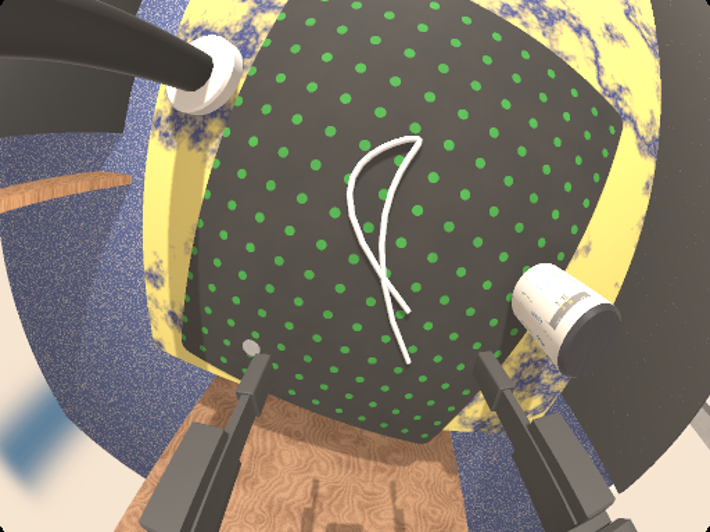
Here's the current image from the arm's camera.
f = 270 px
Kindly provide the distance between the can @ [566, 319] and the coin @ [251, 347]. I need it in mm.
It's about 335 millimetres.
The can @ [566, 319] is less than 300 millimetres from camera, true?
Yes.
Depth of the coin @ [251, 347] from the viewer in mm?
I'd say 314 millimetres.
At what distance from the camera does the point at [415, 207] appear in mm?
The point at [415, 207] sits about 247 millimetres away.
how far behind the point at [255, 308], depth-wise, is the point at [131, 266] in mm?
The point at [131, 266] sits 795 millimetres further back.
